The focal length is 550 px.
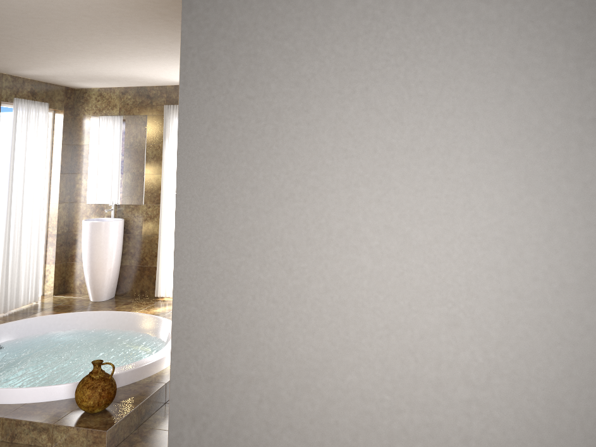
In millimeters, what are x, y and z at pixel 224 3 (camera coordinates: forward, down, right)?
(2248, -947, -324)

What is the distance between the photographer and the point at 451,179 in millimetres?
2101

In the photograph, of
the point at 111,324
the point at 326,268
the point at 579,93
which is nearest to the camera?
the point at 579,93

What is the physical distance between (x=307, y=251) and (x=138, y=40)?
2640mm

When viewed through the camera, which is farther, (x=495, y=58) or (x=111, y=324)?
(x=111, y=324)

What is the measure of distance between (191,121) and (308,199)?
614 mm

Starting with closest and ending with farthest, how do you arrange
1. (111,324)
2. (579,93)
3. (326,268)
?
(579,93)
(326,268)
(111,324)

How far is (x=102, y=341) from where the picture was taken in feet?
16.2

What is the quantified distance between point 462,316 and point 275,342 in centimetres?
73

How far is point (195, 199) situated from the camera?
2366 mm

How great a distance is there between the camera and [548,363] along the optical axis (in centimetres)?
209

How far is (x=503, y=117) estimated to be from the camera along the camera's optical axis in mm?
2029

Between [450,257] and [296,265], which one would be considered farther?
[296,265]

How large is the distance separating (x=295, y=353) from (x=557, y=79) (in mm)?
1458

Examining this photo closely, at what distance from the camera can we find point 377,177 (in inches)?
85.4

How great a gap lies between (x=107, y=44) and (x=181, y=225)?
8.18 feet

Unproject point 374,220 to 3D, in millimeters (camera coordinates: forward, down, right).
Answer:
(2191, -14, 299)

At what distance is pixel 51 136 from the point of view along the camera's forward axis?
21.8 ft

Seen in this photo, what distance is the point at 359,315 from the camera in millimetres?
2242

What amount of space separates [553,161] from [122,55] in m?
3.83

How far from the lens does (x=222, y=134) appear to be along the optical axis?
7.57ft

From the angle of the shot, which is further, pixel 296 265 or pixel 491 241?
pixel 296 265

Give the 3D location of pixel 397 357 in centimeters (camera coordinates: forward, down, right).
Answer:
(222, 49, 38)
